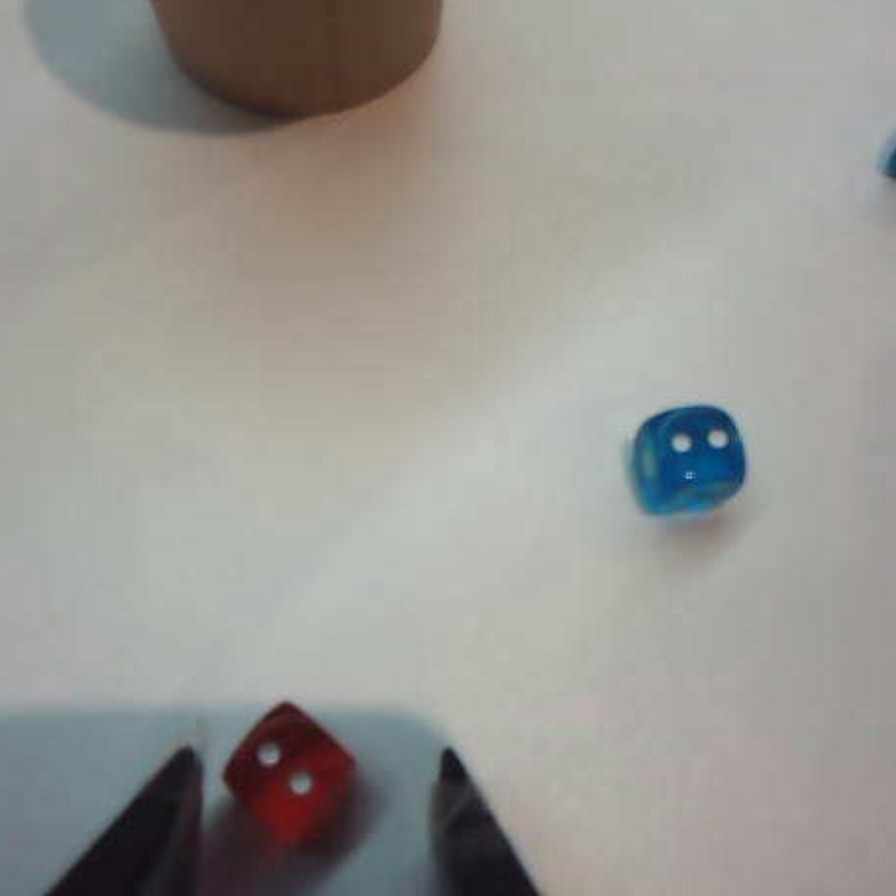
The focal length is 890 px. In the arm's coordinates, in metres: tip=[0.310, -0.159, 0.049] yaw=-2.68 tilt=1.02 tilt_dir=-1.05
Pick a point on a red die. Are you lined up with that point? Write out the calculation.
Red die: at (291, 771)
Spot straight below the gripper: (321, 790)
Offset right in the image ≈ -0.003 m
Offset up in the image ≈ 0.003 m
Image right, in the arm's axes = (cos(yaw), sin(yaw)) = (cos(-2.68), sin(-2.68)) = (-0.895, -0.445)
Image up, in the arm's axes = (-sin(yaw), cos(yaw)) = (0.445, -0.895)
Move = offset right × image right + offset up × image up = -0.003 × (-0.895, -0.445) + 0.003 × (0.445, -0.895) = (0.004, -0.001) m
Goal = tip + move = (0.310, -0.159) + (0.004, -0.001) = (0.314, -0.160) m
Length of the move = √(0.004² + (-0.001)²) = 0.004 m
Lined up (within 0.02 m)? 0.004 < 0.02, so yes
